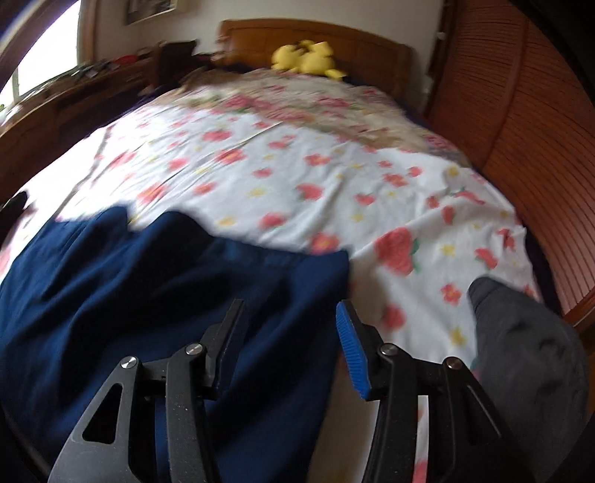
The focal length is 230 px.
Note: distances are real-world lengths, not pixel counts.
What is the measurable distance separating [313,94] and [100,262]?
3.683ft

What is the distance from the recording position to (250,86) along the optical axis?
36.47 inches

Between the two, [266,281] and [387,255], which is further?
[387,255]

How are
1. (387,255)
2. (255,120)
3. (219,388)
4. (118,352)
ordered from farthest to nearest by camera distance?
(255,120) → (387,255) → (118,352) → (219,388)

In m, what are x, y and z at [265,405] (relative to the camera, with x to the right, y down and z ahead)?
(-0.020, 0.112, 0.135)

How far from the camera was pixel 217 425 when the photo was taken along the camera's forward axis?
0.382ft

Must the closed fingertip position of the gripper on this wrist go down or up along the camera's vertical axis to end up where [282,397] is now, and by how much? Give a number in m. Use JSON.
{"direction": "down", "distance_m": 0.072}

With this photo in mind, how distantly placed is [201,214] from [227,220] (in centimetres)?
4.2

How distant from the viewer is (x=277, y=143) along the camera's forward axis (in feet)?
1.57

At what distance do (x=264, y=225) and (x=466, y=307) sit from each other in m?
0.29

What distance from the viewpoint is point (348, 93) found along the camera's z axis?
0.98 m

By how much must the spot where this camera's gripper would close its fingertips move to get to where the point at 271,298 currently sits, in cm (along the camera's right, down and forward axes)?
(-2.0, 0.7, 7.1)

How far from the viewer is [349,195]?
1.210 feet

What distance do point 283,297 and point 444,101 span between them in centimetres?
135.0

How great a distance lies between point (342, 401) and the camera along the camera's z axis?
167 mm

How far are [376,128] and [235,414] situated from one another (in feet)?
2.62

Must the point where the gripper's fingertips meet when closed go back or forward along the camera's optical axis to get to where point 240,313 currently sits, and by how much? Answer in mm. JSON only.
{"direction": "back", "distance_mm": 29}

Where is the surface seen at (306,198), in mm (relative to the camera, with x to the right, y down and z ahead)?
(22, -80, 349)

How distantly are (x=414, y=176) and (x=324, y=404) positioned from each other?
0.46 meters

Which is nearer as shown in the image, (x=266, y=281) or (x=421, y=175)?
(x=266, y=281)

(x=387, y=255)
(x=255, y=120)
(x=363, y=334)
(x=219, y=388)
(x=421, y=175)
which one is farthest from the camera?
(x=255, y=120)

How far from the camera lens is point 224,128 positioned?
51.6 centimetres

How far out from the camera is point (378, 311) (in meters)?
0.23

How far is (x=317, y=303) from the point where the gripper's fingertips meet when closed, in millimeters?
67

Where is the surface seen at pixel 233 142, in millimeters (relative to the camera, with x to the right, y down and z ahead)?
(-135, -243, 466)

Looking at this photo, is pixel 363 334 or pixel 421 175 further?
pixel 421 175

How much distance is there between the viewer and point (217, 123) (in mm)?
539
